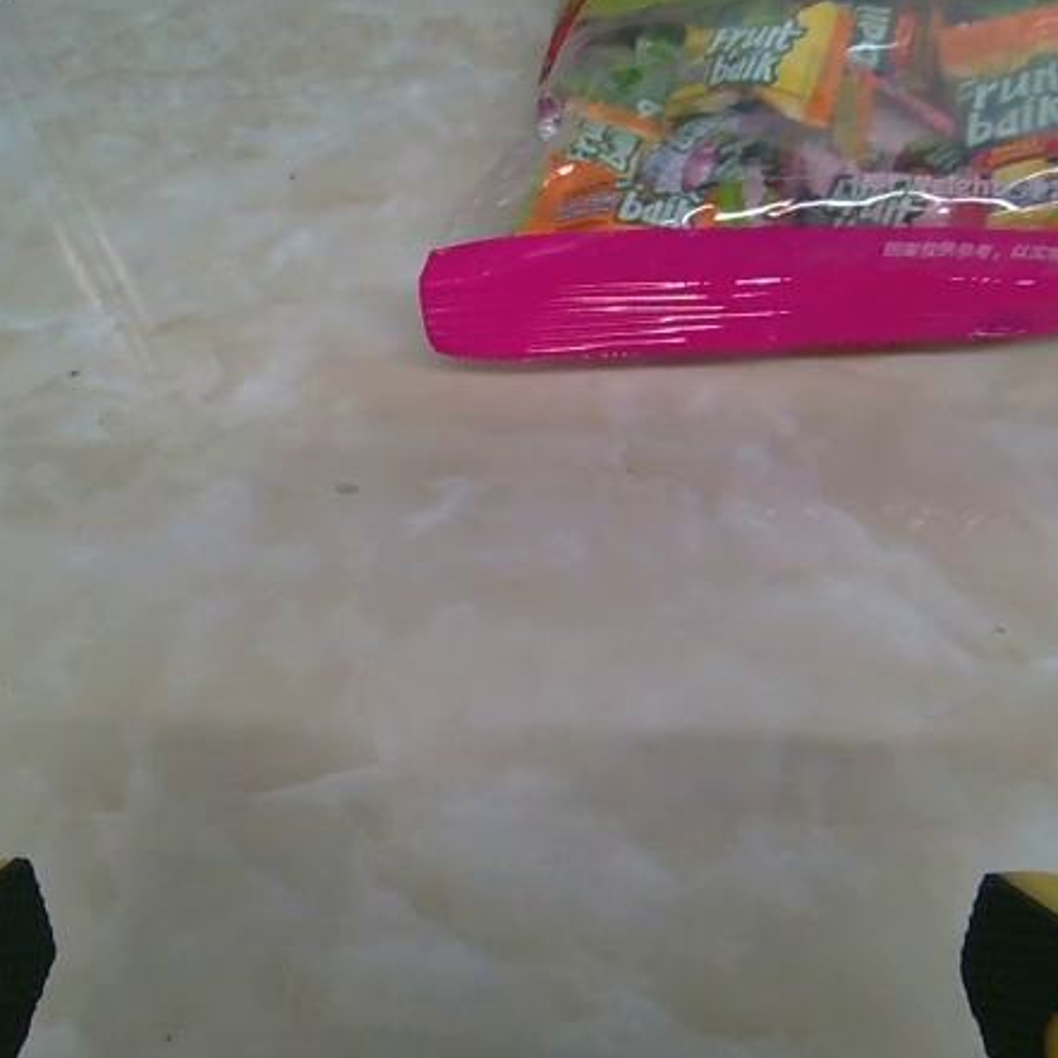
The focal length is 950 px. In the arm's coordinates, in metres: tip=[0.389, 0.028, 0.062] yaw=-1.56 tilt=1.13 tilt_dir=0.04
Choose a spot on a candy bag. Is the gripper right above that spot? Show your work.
Candy bag: pixel (848, 288)
Going straight down, the gripper lands at: (526, 1035)
Gap right in the picture ≈ 0.065 m
Gap up in the picture ≈ 0.124 m
Picture right, in the arm's axes = (cos(yaw), sin(yaw)) = (cos(-1.56), sin(-1.56)) = (0.011, -1.000)
Picture up, in the arm's axes = (-sin(yaw), cos(yaw)) = (1.000, 0.011)
Move = gap right × picture right + gap up × picture up = 0.065 × (0.011, -1.000) + 0.124 × (1.000, 0.011) = (0.125, -0.064) m
Goal = tip + move = (0.389, 0.028) + (0.125, -0.064) = (0.514, -0.036) m
Length of the move = √(0.125² + (-0.064)²) = 0.140 m
Lined up (within 0.02 m)? 0.140 ≥ 0.02, so no
